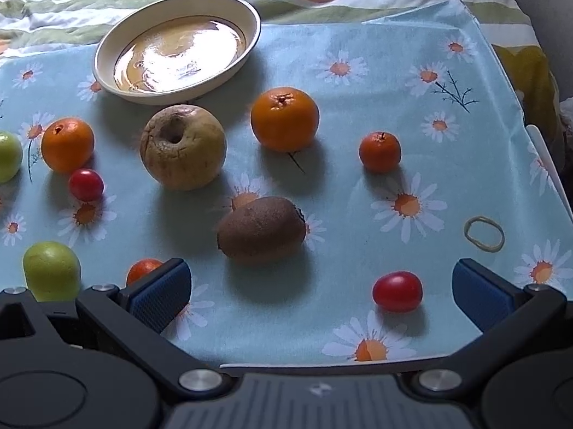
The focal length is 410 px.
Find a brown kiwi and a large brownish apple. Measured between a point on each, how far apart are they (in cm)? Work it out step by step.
Brown kiwi: at (266, 230), depth ≈ 28.6 cm
Large brownish apple: at (181, 142), depth ≈ 30.4 cm
Offset in the image plane ≈ 9.4 cm
Depth offset = 30.4 − 28.6 = 1.8 cm
Straight-line distance = √(offset in the image plane² + depth offset²) = √(9.4² + 1.8²) = 9.6 cm
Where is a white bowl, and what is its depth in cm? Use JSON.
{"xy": [221, 6], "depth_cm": 47.9}
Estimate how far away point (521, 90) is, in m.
0.68
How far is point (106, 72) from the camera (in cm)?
41.3
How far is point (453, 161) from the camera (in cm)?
36.2
